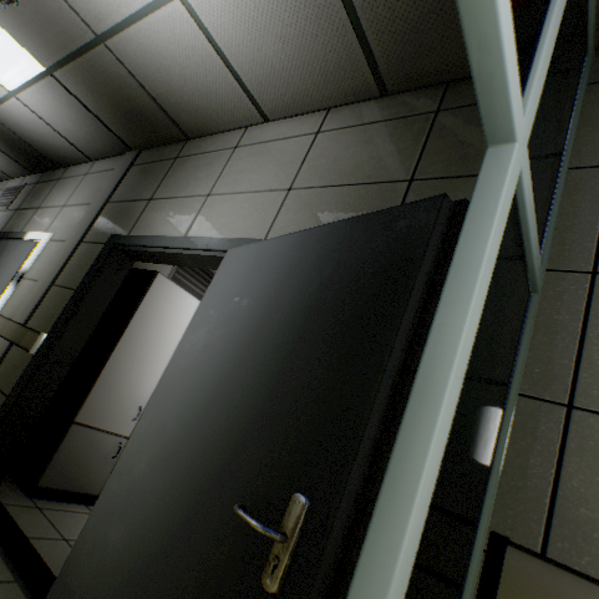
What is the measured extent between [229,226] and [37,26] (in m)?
2.36

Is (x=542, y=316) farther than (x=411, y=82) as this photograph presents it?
No

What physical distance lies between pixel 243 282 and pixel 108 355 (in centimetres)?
216

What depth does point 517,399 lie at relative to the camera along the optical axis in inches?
52.2

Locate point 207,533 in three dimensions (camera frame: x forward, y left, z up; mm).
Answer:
(1230, 288, -728)

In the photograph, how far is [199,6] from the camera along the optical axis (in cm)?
243

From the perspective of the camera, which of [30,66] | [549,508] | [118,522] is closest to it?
[549,508]

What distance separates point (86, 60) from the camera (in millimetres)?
3280

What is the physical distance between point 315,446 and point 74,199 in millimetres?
4703

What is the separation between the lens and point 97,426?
3478 mm

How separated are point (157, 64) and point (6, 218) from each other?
4.27 meters

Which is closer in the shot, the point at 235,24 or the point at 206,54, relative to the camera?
the point at 235,24

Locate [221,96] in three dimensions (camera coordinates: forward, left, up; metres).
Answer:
(3.05, 0.60, 1.56)

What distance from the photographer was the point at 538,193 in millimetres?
1346

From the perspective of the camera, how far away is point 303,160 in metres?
2.64

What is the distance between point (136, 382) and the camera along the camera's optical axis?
12.2 feet

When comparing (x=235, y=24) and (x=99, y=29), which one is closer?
(x=235, y=24)

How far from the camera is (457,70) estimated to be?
2178 mm

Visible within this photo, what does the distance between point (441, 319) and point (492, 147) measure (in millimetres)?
459

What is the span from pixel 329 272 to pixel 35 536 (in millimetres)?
2740

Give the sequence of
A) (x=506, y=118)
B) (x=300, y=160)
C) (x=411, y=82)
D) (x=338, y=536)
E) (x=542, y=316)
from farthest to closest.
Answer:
(x=300, y=160), (x=411, y=82), (x=542, y=316), (x=338, y=536), (x=506, y=118)

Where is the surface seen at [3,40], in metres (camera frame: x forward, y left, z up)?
(3.47, 2.61, 2.27)

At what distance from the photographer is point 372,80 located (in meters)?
2.43
